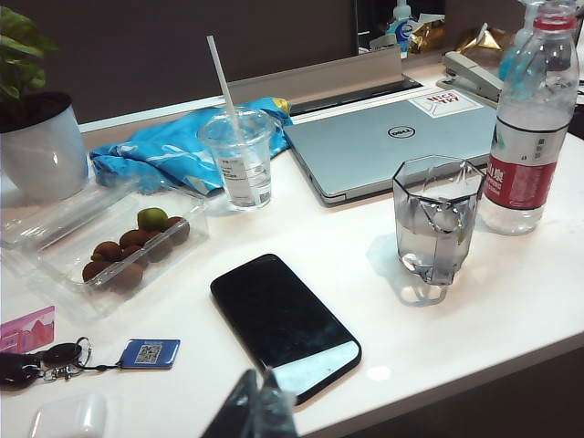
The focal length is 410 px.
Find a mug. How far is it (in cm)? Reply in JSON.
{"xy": [435, 220], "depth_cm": 35.0}
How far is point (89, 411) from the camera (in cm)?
32.4
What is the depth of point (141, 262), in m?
0.43
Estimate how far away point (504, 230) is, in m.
0.46
